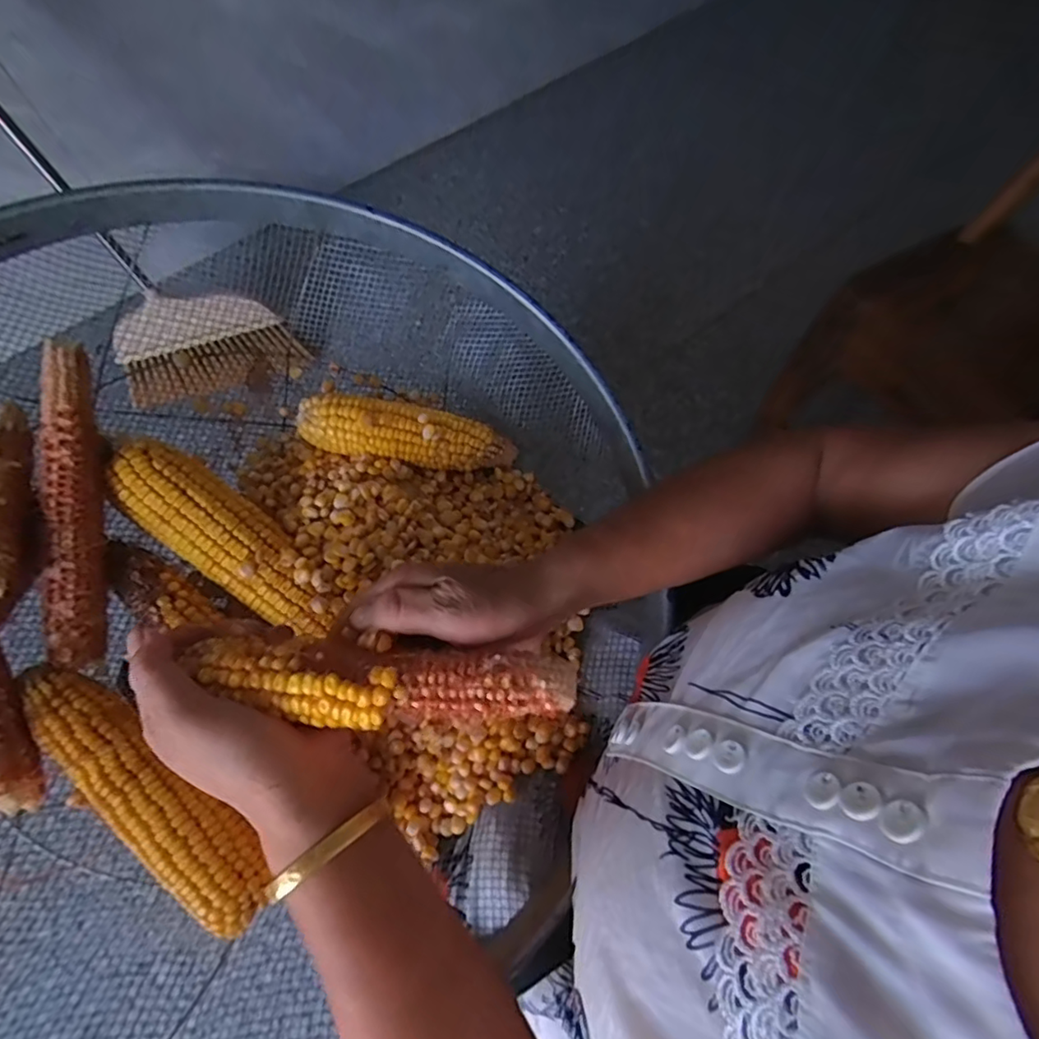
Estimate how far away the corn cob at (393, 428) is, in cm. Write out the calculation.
Edges: (296, 418), (517, 452)
Real span ≈ 16.7 cm
Apparent span = √((517 − 296)² + (452 − 418)²) = 224 px
Focal length ≈ 560 px
Depth = focal length × real span / apparent span = 560 × 16.7 / 224 = 41.8 cm
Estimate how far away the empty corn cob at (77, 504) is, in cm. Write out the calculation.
Edges: (66, 340), (74, 671)
Real span ≈ 19.9 cm
Apparent span = √((74 − 66)² + (671 − 340)²) = 331 px
Depth = focal length × real span / apparent span = 560 × 19.9 / 331 = 33.7 cm
